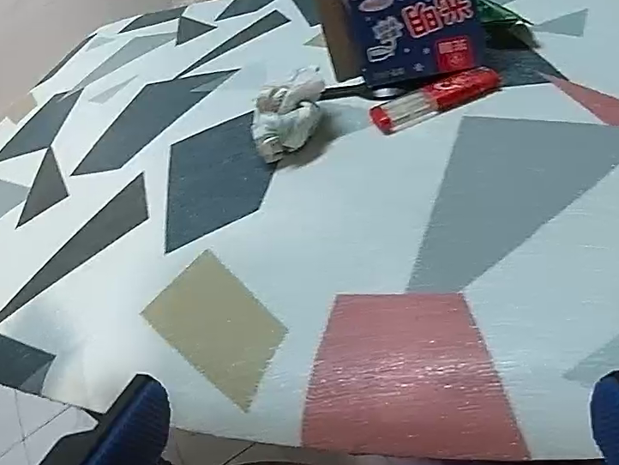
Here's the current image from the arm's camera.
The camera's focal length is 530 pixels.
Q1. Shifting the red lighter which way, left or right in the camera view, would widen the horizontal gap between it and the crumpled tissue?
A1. right

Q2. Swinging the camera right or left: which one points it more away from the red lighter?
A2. left

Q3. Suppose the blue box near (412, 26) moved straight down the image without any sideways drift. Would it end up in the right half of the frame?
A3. yes

